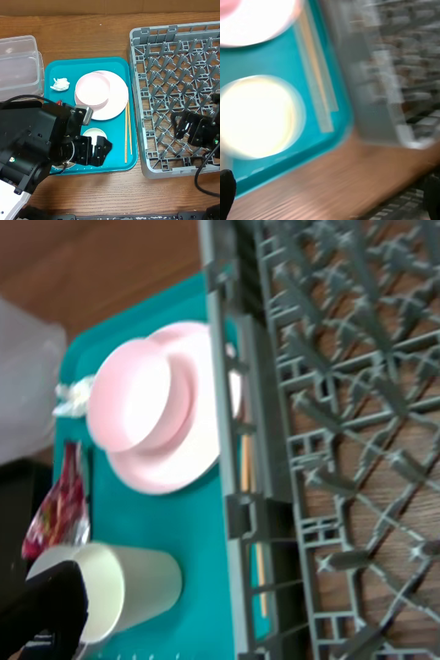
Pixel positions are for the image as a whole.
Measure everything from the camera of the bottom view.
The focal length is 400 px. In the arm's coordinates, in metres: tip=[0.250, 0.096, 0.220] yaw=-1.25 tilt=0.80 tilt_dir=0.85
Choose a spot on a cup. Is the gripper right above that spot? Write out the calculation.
Cup: at (123, 585)
Where the gripper would land: (412, 552)
Gap right in the image ~ -0.208 m
Gap up in the image ~ -0.029 m
Image right, in the arm's axes = (cos(yaw), sin(yaw)) = (cos(-1.25), sin(-1.25)) = (0.315, -0.949)
Image up, in the arm's axes = (-sin(yaw), cos(yaw)) = (0.949, 0.315)
Move = gap right * image right + gap up * image up = -0.208 * (0.315, -0.949) + (-0.029) * (0.949, 0.315) = (-0.093, 0.188) m
Target = tip + move = (0.250, 0.096) + (-0.093, 0.188) = (0.157, 0.284) m
Distance to move = sqrt((-0.093)**2 + 0.188**2) = 0.210 m
Lined up (within 0.02 m)? 0.210 >= 0.02, so no
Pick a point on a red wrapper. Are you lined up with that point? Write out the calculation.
Red wrapper: at (50, 503)
Where the gripper would land: (412, 552)
Gap right in the image ~ -0.381 m
Gap up in the image ~ 0.042 m
Image right, in the arm's axes = (cos(yaw), sin(yaw)) = (cos(-1.25), sin(-1.25)) = (0.315, -0.949)
Image up, in the arm's axes = (-sin(yaw), cos(yaw)) = (0.949, 0.315)
Move = gap right * image right + gap up * image up = -0.381 * (0.315, -0.949) + 0.042 * (0.949, 0.315) = (-0.080, 0.375) m
Target = tip + move = (0.250, 0.096) + (-0.080, 0.375) = (0.170, 0.471) m
Distance to move = sqrt((-0.080)**2 + 0.375**2) = 0.383 m
Lined up (within 0.02 m)? 0.383 >= 0.02, so no
